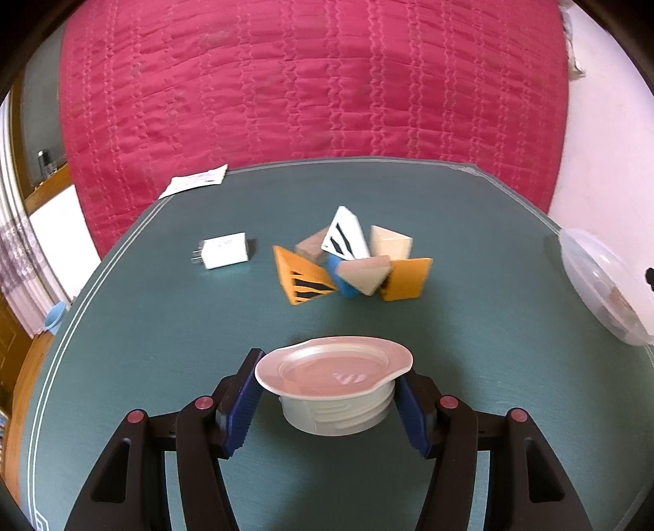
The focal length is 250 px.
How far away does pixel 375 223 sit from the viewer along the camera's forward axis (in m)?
0.292

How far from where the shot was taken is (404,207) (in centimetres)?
32.6

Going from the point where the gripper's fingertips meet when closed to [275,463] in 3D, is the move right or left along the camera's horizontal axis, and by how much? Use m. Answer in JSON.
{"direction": "left", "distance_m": 0.029}

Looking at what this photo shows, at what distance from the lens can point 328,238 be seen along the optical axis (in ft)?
0.711

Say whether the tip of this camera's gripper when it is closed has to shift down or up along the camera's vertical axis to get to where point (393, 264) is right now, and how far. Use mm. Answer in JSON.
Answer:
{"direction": "up", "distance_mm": 50}

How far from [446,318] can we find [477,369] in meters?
0.049

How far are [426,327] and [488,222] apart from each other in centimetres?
23.6

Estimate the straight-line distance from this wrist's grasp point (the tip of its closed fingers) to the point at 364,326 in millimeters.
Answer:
56

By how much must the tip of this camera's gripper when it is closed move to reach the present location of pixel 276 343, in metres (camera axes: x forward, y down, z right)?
(0.039, 0.004, -0.036)

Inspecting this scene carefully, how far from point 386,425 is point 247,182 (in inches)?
17.75

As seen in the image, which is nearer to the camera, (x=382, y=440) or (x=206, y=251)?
(x=382, y=440)

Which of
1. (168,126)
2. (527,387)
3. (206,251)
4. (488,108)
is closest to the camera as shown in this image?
(527,387)

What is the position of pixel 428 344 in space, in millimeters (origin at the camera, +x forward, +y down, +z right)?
(166, 40, 70)

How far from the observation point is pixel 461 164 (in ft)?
1.763

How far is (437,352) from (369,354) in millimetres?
80

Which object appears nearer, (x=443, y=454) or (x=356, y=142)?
(x=443, y=454)

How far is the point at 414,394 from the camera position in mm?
78

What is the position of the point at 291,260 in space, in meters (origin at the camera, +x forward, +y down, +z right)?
(0.182, -0.019, -0.028)

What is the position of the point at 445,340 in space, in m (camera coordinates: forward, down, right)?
(0.166, 0.039, 0.084)

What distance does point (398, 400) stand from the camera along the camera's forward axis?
8.8 centimetres

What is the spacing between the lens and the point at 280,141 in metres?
0.517

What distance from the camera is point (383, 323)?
0.181 meters

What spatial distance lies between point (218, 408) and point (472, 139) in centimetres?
79.3

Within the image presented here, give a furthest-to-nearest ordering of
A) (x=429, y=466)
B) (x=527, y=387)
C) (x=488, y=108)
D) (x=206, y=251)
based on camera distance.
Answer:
(x=488, y=108), (x=206, y=251), (x=527, y=387), (x=429, y=466)

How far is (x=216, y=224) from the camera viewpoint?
0.309m

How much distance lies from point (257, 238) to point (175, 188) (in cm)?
34.8
